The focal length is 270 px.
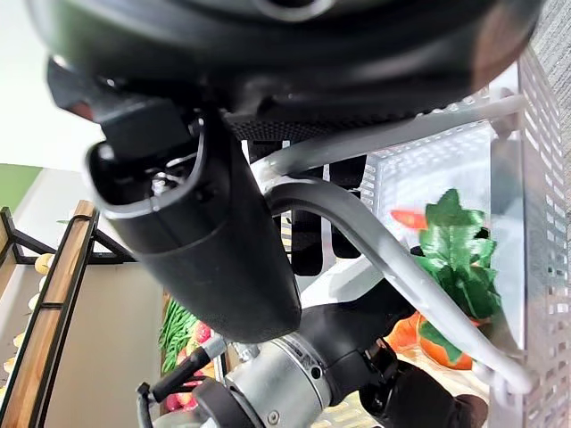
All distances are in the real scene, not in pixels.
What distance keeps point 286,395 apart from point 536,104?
277 mm

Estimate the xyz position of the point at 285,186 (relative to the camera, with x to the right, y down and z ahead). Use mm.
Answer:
(1, -12, 93)

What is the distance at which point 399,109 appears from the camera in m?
0.061

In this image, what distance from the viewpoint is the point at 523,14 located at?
46mm

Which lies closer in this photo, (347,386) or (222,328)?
(222,328)

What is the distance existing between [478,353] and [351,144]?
0.391ft

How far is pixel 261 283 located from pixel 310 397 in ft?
0.418

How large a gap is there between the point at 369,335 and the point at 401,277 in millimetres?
93

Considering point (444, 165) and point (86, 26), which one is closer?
point (86, 26)

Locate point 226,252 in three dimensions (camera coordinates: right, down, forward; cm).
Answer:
(-1.3, 0.7, 6.0)

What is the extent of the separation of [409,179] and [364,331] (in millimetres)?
328

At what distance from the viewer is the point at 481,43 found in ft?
0.158

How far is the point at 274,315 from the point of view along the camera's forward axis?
8.4 cm

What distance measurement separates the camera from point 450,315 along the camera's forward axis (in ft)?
0.362

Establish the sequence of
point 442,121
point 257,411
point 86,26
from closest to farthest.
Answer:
1. point 86,26
2. point 442,121
3. point 257,411

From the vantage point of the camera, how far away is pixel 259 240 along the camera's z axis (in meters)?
0.067

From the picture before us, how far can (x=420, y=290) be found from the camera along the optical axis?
4.08 inches

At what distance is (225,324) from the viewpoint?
3.20 inches

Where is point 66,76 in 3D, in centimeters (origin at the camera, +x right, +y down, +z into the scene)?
(-3.8, -2.6, 4.8)

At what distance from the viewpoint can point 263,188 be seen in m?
0.096

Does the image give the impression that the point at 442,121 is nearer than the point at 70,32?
No

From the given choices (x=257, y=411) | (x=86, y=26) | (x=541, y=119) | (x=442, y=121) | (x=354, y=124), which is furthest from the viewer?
(x=541, y=119)

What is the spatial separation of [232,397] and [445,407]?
0.137 m
